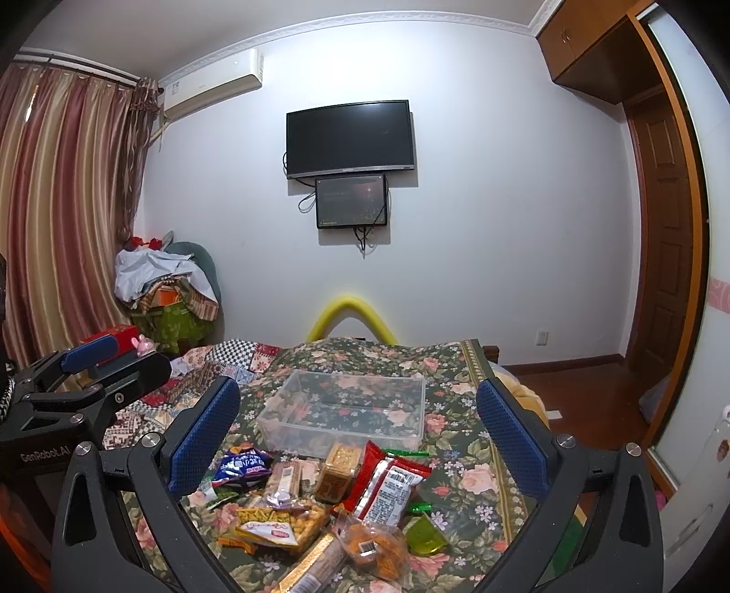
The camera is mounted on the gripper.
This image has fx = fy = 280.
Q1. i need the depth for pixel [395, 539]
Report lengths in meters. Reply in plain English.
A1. Its depth is about 0.21 meters.

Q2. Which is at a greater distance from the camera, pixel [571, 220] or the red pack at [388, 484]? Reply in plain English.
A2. Pixel [571, 220], by depth.

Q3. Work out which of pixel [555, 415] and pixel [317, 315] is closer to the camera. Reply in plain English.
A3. Pixel [555, 415], it seems.

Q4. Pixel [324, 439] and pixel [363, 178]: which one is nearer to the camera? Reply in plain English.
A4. pixel [324, 439]

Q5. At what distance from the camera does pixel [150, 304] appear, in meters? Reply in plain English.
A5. I'd estimate 1.32 meters.

